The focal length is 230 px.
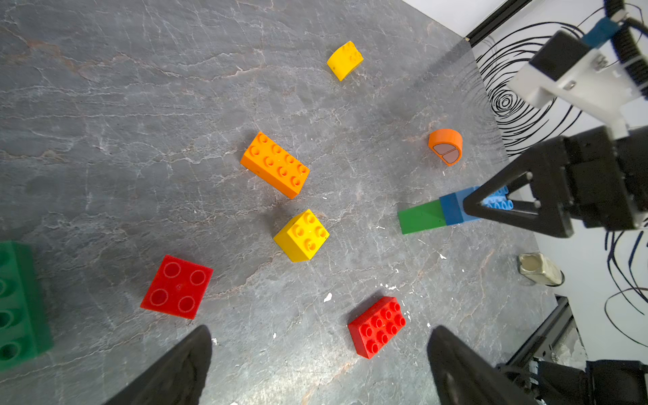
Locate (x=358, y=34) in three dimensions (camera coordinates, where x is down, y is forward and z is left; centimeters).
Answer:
(-27.3, 38.5, -6.3)

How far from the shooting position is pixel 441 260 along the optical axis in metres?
0.356

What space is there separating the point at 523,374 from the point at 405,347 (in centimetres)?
26.9

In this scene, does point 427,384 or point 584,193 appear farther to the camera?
point 427,384

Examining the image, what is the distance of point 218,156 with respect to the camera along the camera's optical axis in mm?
217

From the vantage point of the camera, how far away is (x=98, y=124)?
17.6cm

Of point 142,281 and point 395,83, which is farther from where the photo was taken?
point 395,83

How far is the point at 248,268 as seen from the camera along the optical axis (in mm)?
207

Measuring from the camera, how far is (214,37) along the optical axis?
245 millimetres

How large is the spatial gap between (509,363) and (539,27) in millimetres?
748

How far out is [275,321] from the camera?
0.684 ft

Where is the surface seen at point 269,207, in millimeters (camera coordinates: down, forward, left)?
(2, 231, 54)

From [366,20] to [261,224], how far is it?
40.5 cm

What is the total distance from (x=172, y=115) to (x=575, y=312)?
900mm

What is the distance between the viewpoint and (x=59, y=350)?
13.9 centimetres

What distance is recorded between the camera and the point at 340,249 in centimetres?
26.4

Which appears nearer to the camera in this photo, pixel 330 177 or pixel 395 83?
pixel 330 177
